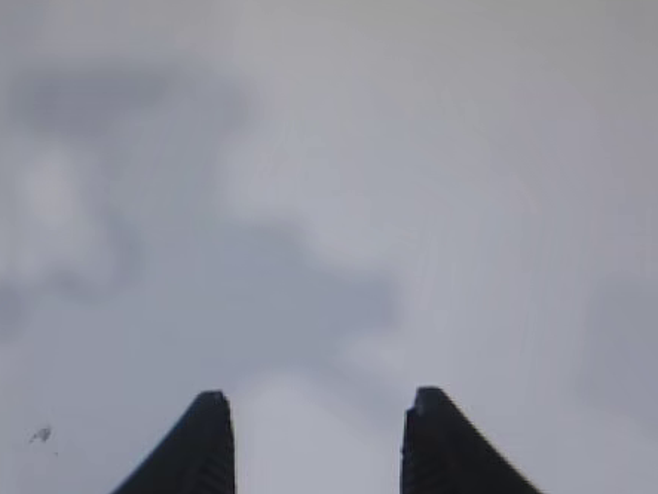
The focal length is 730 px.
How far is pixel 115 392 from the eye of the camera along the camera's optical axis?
28.8 cm

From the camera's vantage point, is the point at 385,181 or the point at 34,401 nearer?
the point at 34,401

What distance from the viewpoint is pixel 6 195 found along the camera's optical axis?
0.989 feet

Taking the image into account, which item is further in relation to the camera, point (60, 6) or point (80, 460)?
point (60, 6)

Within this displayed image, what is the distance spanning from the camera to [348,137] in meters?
0.321

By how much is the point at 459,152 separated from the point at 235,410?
0.148 m

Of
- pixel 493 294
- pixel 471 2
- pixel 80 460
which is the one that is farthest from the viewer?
pixel 471 2

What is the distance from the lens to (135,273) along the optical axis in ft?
0.980

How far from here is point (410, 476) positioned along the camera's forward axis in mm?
111

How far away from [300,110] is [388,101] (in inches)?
1.55

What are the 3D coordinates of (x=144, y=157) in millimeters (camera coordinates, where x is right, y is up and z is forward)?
(-78, 38, 310)

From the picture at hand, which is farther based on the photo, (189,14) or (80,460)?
(189,14)

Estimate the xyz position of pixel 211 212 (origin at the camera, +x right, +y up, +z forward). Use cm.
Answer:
(-5.0, 1.4, 30.8)

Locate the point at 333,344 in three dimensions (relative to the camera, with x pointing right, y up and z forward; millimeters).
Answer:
(2, -40, 299)

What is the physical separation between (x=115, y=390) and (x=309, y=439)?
0.080m

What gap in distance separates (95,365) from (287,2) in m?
0.180

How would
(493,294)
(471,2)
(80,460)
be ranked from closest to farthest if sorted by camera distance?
(80,460) < (493,294) < (471,2)

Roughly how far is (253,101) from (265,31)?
34 mm

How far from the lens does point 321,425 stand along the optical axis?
0.292 meters

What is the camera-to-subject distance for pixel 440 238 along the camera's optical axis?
0.314 m

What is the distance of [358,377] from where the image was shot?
297 millimetres

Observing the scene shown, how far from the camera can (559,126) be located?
33.1 centimetres
